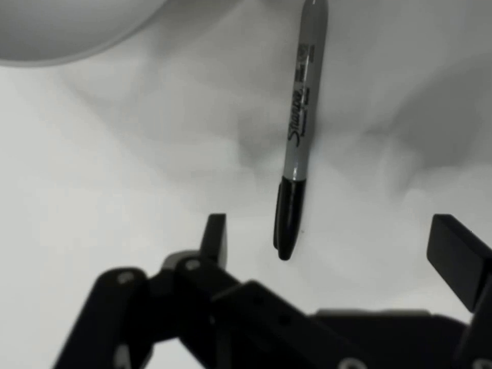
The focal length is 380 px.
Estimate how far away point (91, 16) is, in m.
0.165
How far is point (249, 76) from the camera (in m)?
0.189
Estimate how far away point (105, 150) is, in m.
0.220
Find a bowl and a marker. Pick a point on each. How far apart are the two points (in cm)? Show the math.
Bowl: pixel (37, 52), depth ≈ 14.5 cm
Marker: pixel (301, 113), depth ≈ 18.4 cm
Difference in the image plane ≈ 10.7 cm
Depth difference = 18.4 − 14.5 = 3.9 cm
Straight-line distance = √(difference in the image plane² + depth difference²) = √(10.7² + 3.9²) = 11.4 cm
